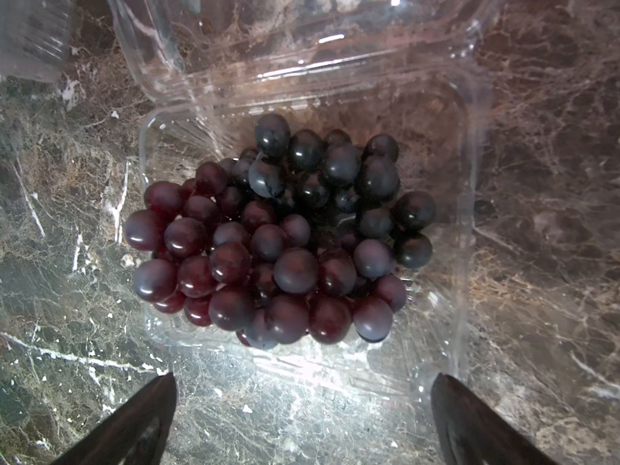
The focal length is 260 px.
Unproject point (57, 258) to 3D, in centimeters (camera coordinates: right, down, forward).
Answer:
(-26.8, 2.5, 26.4)

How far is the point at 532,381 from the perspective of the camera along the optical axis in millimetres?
148

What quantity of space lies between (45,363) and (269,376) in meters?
0.288

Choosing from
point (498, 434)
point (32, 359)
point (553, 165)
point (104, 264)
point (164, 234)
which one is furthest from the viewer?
point (32, 359)

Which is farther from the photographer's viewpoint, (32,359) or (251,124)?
(32,359)

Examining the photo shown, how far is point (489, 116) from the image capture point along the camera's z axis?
14.7cm

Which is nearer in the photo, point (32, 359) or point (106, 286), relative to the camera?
point (106, 286)

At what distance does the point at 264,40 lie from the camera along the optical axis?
182 millimetres

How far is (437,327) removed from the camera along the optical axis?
0.161 m

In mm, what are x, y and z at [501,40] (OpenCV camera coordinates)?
(101, -94, 144)

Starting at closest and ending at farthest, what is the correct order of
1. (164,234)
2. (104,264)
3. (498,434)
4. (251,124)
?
(498,434)
(164,234)
(251,124)
(104,264)

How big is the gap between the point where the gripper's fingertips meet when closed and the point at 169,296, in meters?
0.072

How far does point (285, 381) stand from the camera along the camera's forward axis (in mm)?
194

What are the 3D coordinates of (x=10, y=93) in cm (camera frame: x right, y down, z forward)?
(-32.1, -13.8, 27.0)

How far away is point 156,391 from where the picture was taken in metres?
0.080

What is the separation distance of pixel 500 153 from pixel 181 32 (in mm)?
235

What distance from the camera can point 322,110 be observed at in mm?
173

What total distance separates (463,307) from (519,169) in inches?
3.03

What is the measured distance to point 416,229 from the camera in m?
0.133

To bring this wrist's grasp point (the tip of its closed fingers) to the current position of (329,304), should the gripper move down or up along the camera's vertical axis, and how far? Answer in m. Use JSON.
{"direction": "up", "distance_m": 0.025}

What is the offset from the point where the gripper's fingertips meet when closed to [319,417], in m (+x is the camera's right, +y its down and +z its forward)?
(0.010, 0.073, 0.093)

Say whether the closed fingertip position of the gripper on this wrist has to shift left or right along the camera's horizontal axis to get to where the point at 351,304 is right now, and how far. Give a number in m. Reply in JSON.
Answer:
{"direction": "right", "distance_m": 0.022}

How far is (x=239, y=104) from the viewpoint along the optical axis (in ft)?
0.625

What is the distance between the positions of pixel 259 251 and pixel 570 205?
16.0cm

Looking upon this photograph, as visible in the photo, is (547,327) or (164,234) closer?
(164,234)

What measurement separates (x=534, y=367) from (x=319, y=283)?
0.135 metres

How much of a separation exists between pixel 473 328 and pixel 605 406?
6.8cm
